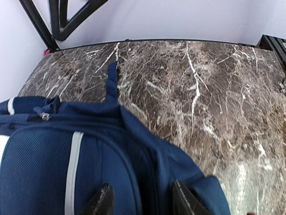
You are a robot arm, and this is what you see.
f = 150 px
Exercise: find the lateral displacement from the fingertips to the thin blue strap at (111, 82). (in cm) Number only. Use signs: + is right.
-5.7
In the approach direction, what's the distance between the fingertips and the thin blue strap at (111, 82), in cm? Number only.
22.7
